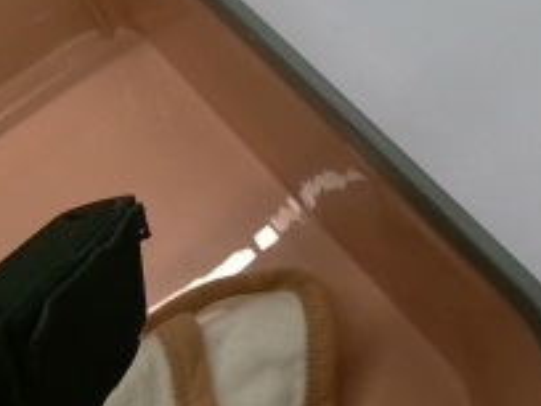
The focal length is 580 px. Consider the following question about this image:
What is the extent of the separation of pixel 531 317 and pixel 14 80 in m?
0.250

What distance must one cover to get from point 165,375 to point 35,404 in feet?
0.327

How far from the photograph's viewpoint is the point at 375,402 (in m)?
0.198

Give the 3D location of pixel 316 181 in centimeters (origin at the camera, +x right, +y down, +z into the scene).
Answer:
(1.7, -0.7, 19.9)

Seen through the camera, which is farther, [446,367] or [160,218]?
[160,218]

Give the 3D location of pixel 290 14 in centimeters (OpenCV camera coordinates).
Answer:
(1.0, -9.0, 27.7)

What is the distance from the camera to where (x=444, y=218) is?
0.133 m

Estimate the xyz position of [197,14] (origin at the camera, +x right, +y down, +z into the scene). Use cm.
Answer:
(-2.2, -6.0, 18.8)

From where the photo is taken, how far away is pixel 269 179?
0.241 m

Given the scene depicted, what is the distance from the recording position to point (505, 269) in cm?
12.3

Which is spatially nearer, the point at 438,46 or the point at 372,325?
the point at 372,325

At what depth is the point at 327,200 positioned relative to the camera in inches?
7.95

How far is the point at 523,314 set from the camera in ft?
0.405

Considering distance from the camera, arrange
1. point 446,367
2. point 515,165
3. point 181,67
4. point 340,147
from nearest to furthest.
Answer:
point 340,147 < point 446,367 < point 515,165 < point 181,67

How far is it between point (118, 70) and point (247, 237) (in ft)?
0.345

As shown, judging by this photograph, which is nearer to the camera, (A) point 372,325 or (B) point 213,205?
(A) point 372,325

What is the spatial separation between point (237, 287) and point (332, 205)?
4.3 centimetres

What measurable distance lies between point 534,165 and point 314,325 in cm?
11.7

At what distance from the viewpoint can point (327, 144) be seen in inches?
6.52

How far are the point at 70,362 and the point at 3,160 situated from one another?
0.700ft

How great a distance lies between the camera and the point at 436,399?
195mm

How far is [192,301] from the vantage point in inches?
7.74

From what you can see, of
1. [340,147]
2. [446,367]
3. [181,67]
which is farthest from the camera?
[181,67]
